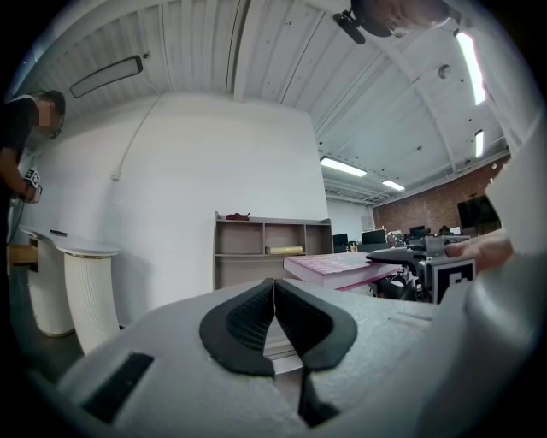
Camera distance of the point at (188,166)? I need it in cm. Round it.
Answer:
82
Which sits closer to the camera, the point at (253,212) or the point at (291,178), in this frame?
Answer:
point at (253,212)
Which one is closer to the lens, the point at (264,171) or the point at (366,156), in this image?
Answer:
point at (264,171)
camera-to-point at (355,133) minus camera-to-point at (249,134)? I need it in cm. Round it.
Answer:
61
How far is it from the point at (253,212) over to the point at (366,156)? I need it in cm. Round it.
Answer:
269
